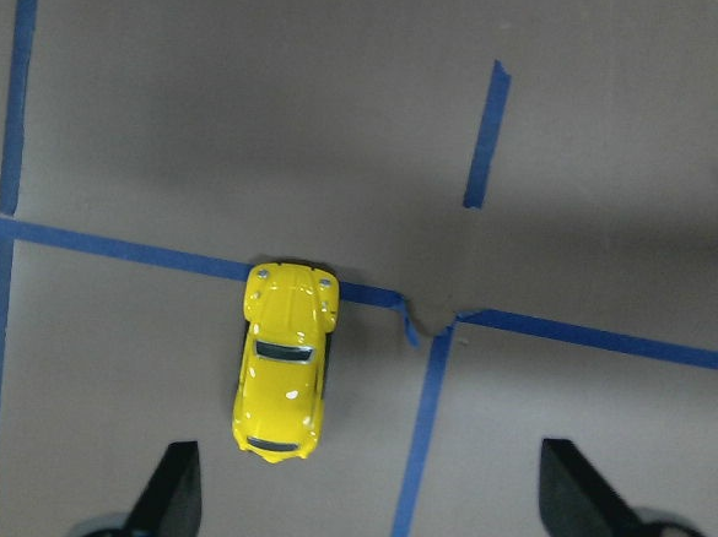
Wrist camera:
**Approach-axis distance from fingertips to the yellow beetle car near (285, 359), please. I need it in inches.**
4.7 inches

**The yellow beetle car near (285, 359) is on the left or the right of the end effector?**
left

